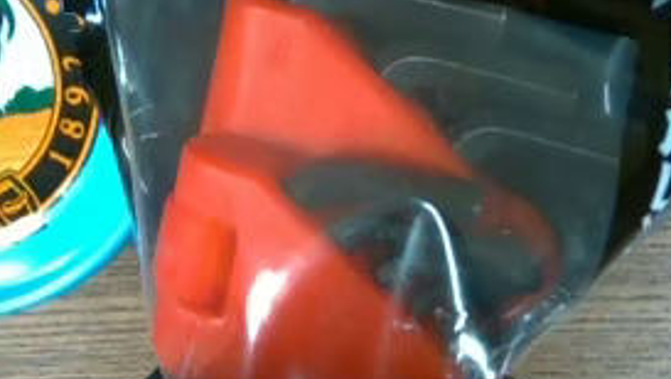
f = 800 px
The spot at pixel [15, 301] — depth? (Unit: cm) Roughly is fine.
12 cm
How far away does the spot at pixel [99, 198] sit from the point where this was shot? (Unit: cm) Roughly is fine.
12 cm
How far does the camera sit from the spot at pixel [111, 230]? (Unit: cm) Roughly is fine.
12 cm
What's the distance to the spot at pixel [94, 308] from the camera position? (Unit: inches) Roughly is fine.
6 in
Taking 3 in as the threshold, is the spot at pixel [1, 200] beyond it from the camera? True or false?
true
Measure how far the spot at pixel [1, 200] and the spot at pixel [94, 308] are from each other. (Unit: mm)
47 mm
